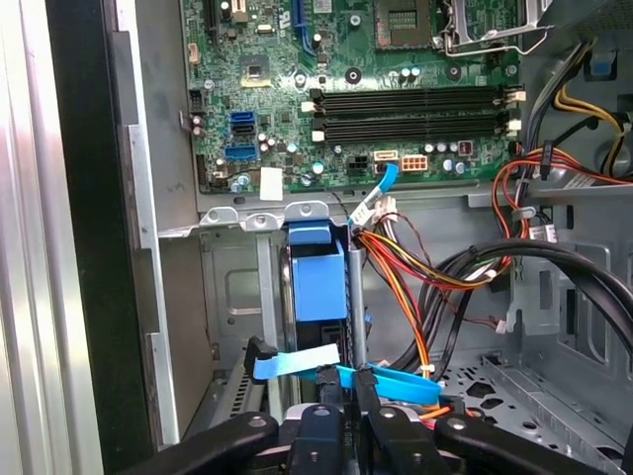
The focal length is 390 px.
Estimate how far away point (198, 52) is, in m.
0.28
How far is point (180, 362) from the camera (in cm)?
22.8
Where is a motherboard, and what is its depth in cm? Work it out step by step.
Position in the image: (321, 91)
Edge pixels: (189, 96), (523, 96)
Span in pixels = 523 - 189 = 334 px
Real span: about 24.3 cm
Distance from the camera = focal length * real span / span in pixels = 390 * 24.3 / 334 = 28.4 cm
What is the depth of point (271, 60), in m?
0.29
